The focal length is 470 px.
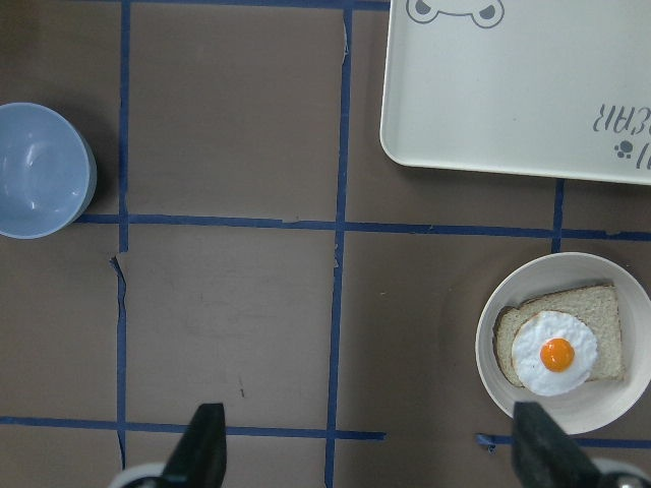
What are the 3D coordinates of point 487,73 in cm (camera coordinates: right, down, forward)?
(17.2, -18.6, 51.0)

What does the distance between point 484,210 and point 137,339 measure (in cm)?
41.3

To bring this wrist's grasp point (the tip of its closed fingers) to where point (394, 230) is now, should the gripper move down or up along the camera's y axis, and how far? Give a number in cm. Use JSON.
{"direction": "up", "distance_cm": 7.5}

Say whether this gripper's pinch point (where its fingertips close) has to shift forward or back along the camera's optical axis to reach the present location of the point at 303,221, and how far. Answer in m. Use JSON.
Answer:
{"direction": "forward", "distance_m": 0.362}

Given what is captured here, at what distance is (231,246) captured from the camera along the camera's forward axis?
0.52 m

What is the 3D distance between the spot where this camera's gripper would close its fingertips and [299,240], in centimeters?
37.1

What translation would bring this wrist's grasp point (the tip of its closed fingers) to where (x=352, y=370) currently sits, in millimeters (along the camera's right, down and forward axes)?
(15, 84, 373)

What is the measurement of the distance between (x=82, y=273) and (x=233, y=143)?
0.22 meters

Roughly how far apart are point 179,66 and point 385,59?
0.730ft

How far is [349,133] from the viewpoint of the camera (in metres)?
0.52

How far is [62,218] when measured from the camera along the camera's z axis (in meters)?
0.50

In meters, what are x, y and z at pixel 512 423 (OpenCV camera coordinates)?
(0.209, 0.202, 0.536)

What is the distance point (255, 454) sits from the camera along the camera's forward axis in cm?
54.0

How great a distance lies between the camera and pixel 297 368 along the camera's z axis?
533 mm

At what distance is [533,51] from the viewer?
0.51 metres

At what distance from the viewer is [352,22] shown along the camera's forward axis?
0.51 m

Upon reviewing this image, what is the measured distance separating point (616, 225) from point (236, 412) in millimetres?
475

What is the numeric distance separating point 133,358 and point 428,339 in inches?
13.12

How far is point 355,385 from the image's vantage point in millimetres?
534

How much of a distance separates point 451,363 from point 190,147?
376 millimetres

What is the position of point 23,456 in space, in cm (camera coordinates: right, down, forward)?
(-35.1, 24.4, 54.1)

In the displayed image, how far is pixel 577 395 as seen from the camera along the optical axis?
527 mm
